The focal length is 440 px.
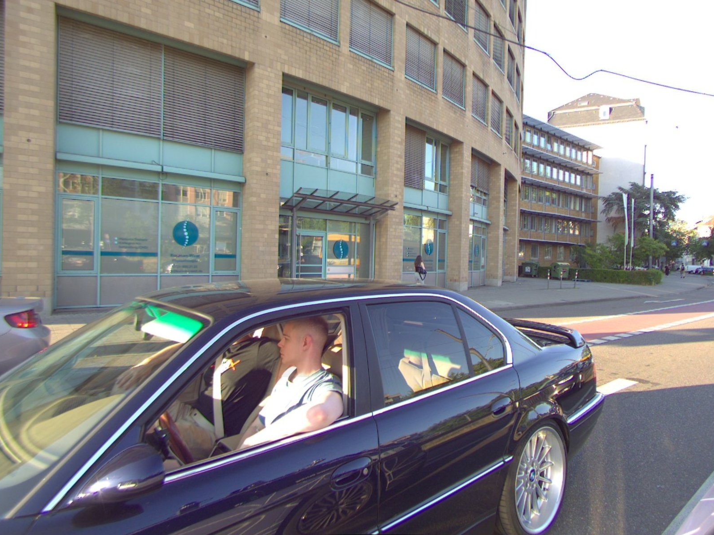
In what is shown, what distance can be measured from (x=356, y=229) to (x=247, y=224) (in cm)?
455

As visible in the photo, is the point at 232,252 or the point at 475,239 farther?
the point at 475,239

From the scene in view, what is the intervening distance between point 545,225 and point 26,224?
163 feet

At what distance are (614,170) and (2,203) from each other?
66479mm

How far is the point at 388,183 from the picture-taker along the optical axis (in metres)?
16.5

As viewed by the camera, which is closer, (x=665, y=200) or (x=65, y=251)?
(x=65, y=251)

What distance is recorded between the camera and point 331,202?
15.3 metres

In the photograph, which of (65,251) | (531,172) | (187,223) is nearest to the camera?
(65,251)

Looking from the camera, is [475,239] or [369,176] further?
[475,239]

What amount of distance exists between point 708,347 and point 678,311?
8153mm

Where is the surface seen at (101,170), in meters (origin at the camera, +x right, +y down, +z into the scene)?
(-6.42, -2.35, 11.41)

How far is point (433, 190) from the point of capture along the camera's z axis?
19.8m

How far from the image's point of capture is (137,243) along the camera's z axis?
11.9 m

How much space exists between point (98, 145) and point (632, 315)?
52.0 ft

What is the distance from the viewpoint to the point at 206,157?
12.9 metres

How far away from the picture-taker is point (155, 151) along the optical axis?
12.1m

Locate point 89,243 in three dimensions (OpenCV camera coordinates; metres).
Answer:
(-6.70, -0.58, 11.39)

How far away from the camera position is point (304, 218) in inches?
657

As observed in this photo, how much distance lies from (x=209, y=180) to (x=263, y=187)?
1.50 m

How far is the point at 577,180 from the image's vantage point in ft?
179

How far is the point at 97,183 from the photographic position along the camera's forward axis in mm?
11264

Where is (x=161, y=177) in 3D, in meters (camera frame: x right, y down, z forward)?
(-5.27, -2.35, 12.18)

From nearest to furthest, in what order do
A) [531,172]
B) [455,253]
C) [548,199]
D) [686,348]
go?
[686,348] → [455,253] → [531,172] → [548,199]
